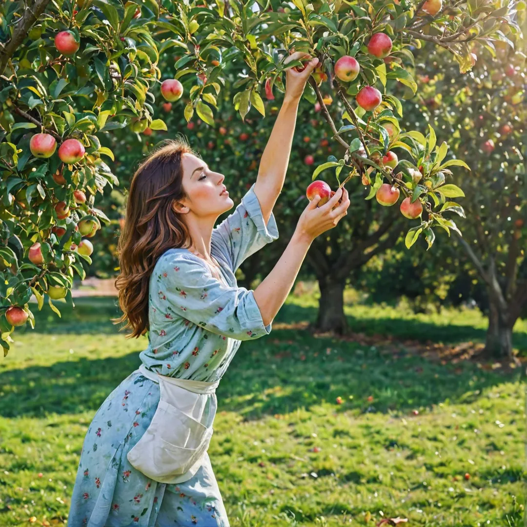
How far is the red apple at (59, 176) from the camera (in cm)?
239.5
